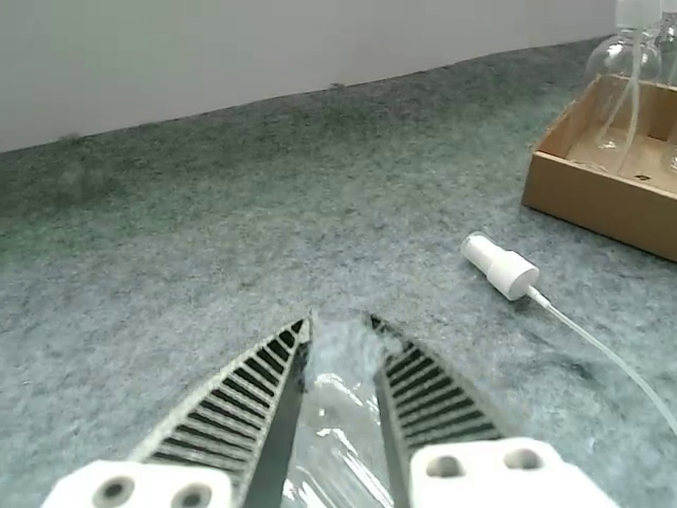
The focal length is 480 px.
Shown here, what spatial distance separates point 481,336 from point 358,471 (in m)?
0.10

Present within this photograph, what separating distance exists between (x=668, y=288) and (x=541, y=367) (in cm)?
10.0

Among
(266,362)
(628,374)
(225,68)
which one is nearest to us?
(266,362)

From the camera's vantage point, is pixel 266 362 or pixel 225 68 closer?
pixel 266 362

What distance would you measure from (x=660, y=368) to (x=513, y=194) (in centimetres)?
14.7

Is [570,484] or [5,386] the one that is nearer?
[570,484]

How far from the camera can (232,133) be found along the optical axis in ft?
1.34

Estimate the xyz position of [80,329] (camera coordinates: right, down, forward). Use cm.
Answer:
(-13.8, 4.1, 25.7)

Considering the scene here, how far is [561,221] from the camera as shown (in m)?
0.31

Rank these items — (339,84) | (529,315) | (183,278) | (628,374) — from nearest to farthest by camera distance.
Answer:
(628,374) → (529,315) → (183,278) → (339,84)

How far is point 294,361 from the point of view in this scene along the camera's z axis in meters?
0.12

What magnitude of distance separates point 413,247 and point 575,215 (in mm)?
106

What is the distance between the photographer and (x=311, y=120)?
422 millimetres

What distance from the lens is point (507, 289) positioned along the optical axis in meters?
0.26

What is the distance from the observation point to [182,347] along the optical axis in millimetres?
247

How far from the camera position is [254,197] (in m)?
0.34

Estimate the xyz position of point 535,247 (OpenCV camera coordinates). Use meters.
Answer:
(0.122, -0.003, 0.296)

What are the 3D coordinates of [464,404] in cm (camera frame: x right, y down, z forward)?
(2.5, 3.0, 9.6)

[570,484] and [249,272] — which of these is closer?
[570,484]

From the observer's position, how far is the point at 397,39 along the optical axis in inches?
18.35

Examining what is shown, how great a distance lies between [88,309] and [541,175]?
282 millimetres

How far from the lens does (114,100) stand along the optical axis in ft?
1.33

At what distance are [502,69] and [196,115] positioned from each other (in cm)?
31.1
